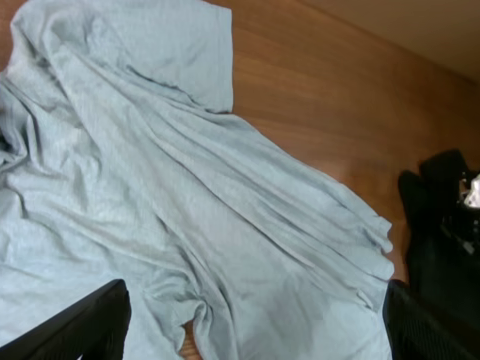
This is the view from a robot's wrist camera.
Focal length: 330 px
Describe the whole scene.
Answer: A pale blue-grey piece of fabric lies wrinkled across a brown wooden surface. Dark gripper fingers reach in from the bottom corners, and a black object with a small shiny part sits at the right edge.
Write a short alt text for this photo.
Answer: Wrinkled pale cloth on a wooden surface
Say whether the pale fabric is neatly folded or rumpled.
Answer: It is rumpled, spread out loosely with many creases.
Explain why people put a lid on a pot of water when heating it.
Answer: A lid traps heat and steam, so the water comes to a boil faster.
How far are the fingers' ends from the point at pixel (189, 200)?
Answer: 30.9 centimeters
